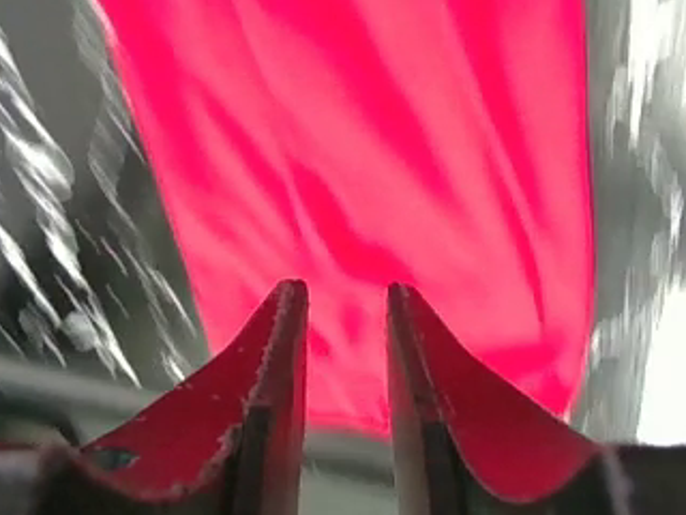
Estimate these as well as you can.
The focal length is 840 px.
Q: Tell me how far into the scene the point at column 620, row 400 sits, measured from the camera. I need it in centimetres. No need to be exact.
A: 34 centimetres
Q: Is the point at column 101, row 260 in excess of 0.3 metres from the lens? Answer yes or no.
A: yes
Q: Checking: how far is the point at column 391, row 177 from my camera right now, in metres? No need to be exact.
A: 0.30 metres
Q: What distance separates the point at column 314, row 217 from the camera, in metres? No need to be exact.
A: 0.32 metres
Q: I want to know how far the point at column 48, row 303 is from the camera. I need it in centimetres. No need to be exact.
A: 44 centimetres
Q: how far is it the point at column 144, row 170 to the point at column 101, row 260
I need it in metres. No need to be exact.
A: 0.07 metres
